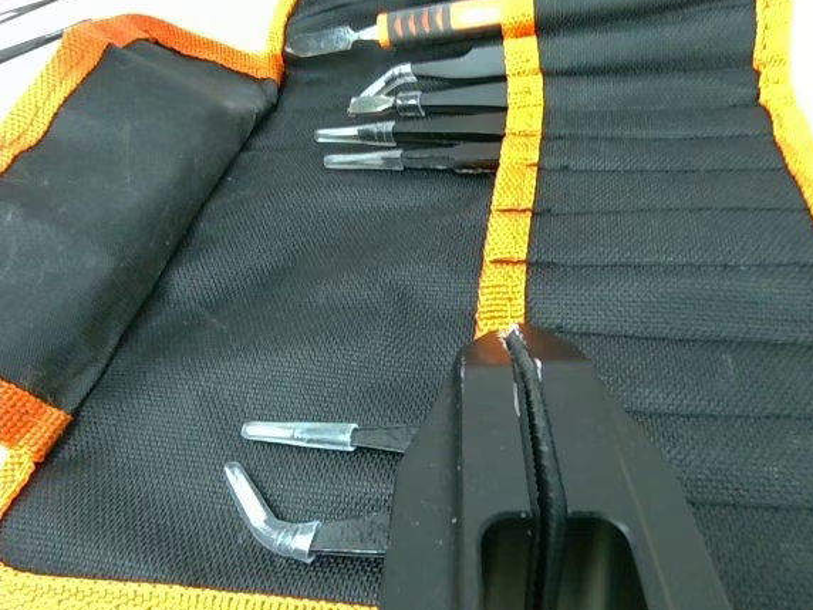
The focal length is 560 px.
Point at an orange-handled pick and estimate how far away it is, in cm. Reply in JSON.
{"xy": [469, 16], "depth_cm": 16.2}
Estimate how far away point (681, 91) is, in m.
0.143
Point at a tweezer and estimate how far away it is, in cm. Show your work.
Position in the image: (469, 158)
Endpoints: (324, 164), (497, 157)
Span in pixels = sqrt((497 - 324)^2 + (164 - 157)^2) = 173 px
True span: about 4.7 cm
Depth = focal length * true span / span in pixels = 560 * 4.7 / 173 = 15.2 cm
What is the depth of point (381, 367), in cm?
10.8
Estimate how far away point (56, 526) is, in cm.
9.6
